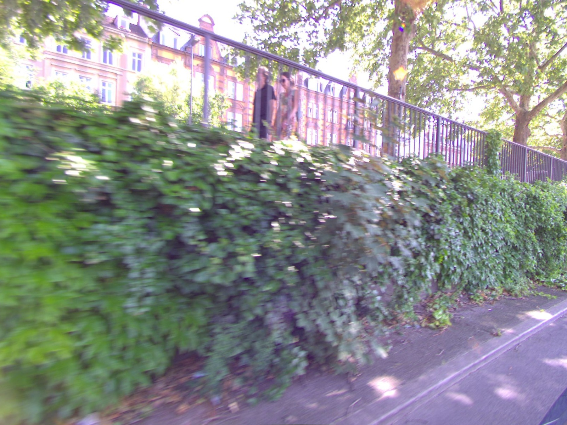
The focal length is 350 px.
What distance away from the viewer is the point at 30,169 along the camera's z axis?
2087 mm

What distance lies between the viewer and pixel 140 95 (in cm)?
252

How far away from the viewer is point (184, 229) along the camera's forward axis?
2461 mm

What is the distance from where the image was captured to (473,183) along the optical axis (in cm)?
444

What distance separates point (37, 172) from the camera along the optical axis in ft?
6.94

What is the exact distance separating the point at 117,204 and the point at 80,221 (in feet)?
0.75

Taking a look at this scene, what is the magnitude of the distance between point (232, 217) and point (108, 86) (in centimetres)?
129

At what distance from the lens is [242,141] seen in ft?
10.3

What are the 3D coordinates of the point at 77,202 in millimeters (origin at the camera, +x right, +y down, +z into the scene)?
(-1219, -60, 2149)

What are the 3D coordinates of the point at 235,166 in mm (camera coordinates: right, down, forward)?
(-368, -345, 2733)

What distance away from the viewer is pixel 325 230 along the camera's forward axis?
102 inches

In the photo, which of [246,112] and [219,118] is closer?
[219,118]

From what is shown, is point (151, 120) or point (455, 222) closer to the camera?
point (151, 120)

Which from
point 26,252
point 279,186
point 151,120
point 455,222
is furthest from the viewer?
point 455,222

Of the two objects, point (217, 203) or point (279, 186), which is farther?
point (279, 186)

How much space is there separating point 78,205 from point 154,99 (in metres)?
0.89

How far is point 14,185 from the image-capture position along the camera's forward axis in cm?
208

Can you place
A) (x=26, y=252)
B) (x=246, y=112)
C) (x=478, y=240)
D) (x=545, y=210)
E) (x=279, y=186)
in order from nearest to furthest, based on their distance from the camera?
(x=26, y=252) → (x=279, y=186) → (x=246, y=112) → (x=478, y=240) → (x=545, y=210)

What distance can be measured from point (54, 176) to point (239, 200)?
113cm

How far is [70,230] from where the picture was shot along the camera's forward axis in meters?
2.16

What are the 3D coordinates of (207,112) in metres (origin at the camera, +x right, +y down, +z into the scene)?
(-0.65, -0.82, 3.05)

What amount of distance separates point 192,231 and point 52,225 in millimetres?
821

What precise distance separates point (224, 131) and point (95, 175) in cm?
101
